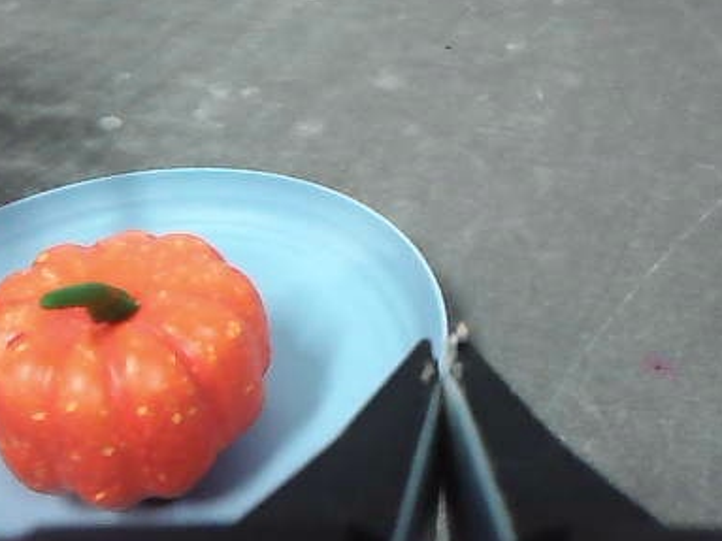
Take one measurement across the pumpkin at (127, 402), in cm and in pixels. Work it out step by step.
Actual size ~ 7.5 cm
Opposite edges: (94, 244), (148, 496)
Size in pixels = sqrt((148 - 94)**2 + (496 - 244)**2) = 258 px
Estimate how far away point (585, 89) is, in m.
0.465
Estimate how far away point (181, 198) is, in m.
0.346
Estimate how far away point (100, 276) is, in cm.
24.4
